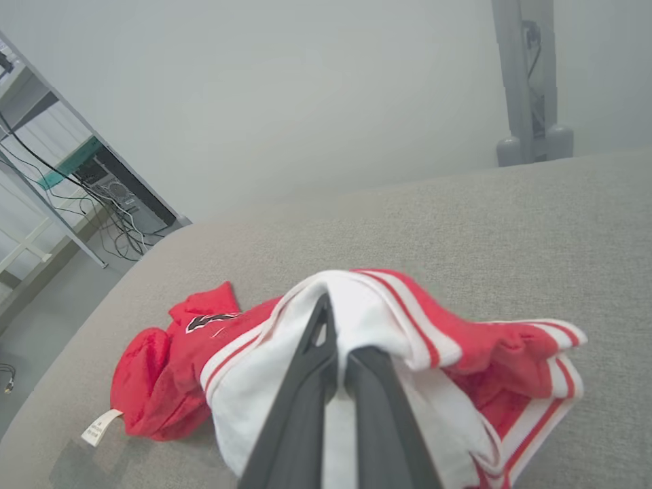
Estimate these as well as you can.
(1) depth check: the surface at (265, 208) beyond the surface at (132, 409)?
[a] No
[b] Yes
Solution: b
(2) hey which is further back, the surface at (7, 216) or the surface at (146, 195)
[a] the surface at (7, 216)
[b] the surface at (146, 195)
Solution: a
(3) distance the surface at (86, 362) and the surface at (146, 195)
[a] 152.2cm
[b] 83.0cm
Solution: a
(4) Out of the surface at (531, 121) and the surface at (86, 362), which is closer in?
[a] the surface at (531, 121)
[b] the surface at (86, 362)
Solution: b
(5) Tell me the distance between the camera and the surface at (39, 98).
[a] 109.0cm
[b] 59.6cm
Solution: a
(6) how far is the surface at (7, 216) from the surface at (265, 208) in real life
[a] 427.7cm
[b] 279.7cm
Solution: b
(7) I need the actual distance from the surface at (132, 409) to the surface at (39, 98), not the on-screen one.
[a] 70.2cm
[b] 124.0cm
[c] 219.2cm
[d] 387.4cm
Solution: b
